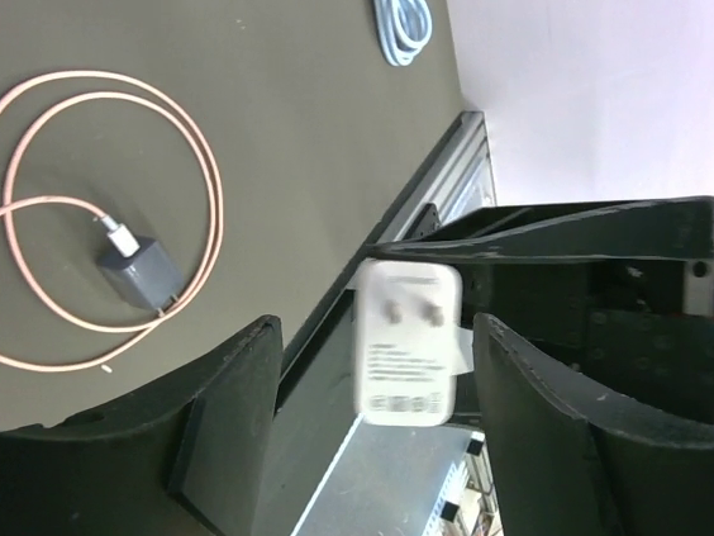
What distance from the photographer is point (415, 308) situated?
0.529 feet

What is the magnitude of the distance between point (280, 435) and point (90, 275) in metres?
0.23

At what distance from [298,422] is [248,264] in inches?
6.57

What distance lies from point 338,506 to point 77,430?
1.759 ft

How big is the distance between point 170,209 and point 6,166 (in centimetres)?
9.4

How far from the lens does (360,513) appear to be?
590 millimetres

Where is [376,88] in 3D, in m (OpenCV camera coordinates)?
(0.020, -0.183, 0.499)

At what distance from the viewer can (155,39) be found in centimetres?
29.3

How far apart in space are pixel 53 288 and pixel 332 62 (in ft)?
0.95

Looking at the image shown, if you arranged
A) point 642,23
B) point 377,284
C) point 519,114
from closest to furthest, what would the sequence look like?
point 377,284, point 642,23, point 519,114

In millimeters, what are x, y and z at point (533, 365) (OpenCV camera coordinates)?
(36, 20, 99)

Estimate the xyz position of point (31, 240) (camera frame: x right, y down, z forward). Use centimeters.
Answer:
(-16.5, -1.4, 25.4)

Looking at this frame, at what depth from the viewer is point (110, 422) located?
0.07m

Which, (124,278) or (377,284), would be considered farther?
(124,278)

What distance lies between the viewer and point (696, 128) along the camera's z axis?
1.966ft

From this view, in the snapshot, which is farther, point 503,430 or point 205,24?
point 205,24

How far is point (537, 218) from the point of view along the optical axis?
0.21 m

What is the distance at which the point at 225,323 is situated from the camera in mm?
375

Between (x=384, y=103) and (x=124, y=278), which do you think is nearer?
(x=124, y=278)

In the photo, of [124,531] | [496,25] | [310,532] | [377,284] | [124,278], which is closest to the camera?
[124,531]

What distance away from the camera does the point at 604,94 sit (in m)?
0.63

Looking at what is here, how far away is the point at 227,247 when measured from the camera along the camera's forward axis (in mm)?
365

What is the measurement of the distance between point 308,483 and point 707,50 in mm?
639
